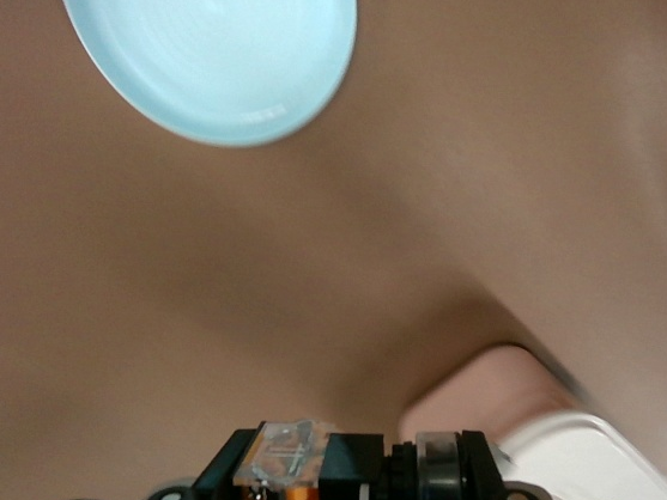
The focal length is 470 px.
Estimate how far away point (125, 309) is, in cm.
43.1
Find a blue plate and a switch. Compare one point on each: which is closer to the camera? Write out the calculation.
Blue plate: at (210, 59), depth ~ 33.4 cm
Switch: at (341, 493), depth ~ 12.3 cm
Comparison: 12.3 < 33.4
Answer: switch
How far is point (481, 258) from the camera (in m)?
0.483
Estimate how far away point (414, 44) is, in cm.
36.0
